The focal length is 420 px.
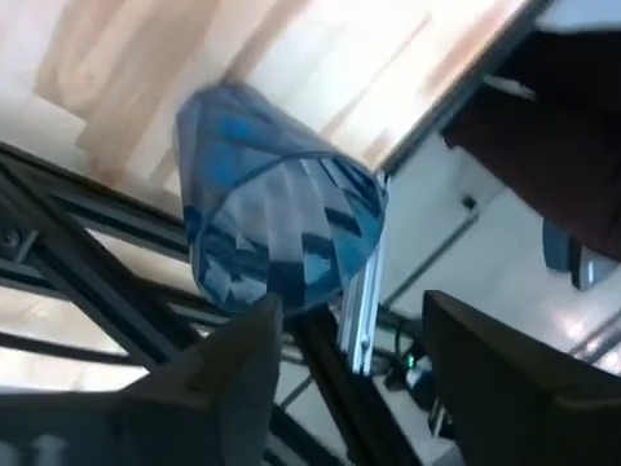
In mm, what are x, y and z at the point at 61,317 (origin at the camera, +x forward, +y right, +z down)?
(295, -177, 60)

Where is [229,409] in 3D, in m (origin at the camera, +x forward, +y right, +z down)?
(0.063, -0.012, 0.027)

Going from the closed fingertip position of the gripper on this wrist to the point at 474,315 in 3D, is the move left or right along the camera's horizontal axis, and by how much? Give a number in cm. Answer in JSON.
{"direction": "right", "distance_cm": 2.4}

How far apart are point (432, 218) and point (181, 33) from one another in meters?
0.942

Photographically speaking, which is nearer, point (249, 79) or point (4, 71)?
point (4, 71)

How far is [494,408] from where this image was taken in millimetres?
71

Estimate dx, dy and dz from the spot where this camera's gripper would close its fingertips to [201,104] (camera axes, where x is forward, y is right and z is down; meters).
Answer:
(0.123, -0.071, -0.091)

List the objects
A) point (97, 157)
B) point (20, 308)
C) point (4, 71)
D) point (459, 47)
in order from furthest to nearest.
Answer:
point (459, 47) → point (20, 308) → point (97, 157) → point (4, 71)

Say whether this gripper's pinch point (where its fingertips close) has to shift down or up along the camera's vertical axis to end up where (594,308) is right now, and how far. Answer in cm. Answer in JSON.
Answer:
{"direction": "down", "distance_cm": 32.6}

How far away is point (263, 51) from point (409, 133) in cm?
14.6

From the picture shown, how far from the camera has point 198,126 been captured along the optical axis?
21.3cm

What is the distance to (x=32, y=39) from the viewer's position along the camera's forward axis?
0.195 meters

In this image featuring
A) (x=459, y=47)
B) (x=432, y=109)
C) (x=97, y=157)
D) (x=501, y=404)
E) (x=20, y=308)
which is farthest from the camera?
(x=432, y=109)

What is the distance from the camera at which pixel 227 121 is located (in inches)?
8.00

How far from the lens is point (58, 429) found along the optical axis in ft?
0.117

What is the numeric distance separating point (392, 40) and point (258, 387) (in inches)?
10.41

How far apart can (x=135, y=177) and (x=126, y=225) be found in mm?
30

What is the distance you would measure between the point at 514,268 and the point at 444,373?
4.778 ft

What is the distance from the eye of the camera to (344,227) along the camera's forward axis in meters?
0.210

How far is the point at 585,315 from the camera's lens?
1904mm

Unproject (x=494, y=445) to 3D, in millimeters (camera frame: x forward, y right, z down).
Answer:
(72, 32, 37)

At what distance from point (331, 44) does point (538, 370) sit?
0.245m

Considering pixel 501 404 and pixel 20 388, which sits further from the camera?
pixel 20 388

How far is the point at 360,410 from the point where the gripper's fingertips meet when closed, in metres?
0.159

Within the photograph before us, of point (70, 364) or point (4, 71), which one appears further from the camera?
point (70, 364)

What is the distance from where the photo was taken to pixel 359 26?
0.264 meters

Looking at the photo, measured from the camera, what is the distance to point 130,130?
24.1 centimetres
